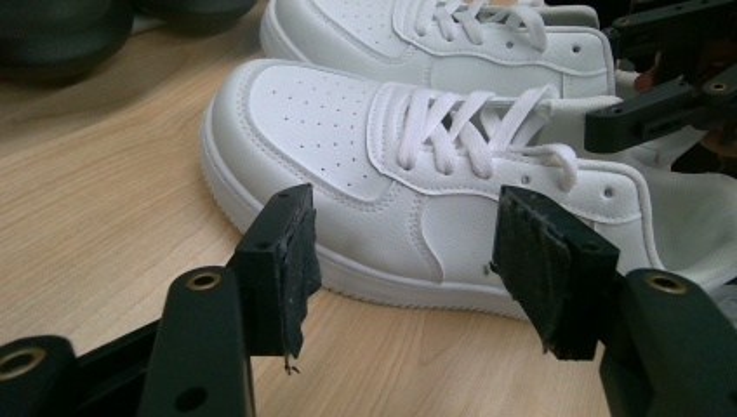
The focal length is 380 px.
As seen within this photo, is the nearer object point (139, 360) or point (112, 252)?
point (139, 360)

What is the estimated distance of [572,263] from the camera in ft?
0.236

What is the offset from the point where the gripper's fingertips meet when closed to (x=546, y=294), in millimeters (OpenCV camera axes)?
(28, 16, -32)

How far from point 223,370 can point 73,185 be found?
172 millimetres

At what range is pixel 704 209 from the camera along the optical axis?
18.5cm

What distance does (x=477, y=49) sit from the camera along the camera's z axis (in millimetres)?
213

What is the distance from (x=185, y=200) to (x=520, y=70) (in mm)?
192

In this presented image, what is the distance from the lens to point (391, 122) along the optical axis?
0.544 ft

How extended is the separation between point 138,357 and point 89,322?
0.111 meters

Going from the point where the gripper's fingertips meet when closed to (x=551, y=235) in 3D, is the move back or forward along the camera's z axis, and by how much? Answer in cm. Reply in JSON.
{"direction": "back", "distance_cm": 3.2}

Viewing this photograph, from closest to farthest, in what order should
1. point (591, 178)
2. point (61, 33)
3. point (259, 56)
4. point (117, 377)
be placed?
point (117, 377) < point (591, 178) < point (61, 33) < point (259, 56)

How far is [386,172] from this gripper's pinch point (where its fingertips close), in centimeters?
5.2

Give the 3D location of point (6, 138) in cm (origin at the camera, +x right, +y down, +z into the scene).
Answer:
(-16.7, -3.2, 17.3)

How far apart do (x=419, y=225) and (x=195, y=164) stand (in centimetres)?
12.3

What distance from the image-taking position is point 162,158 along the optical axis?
0.637 feet

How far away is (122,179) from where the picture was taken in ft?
0.596

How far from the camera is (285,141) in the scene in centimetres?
15.9

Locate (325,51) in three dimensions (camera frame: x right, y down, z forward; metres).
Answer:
(-0.025, -0.090, 0.216)

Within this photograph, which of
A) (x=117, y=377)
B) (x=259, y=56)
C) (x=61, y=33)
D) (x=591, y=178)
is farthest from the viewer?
(x=259, y=56)

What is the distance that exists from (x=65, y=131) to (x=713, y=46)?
1.088 feet

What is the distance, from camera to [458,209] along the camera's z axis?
0.164 metres

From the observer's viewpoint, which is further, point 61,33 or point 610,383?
point 61,33

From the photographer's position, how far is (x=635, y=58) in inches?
8.70

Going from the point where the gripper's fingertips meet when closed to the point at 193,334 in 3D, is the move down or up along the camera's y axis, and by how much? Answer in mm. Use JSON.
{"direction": "down", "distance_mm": 17}

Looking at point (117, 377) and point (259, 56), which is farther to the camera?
point (259, 56)

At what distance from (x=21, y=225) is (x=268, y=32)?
0.158 metres

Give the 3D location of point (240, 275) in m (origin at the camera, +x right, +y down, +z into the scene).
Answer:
(-0.025, 0.013, 0.073)
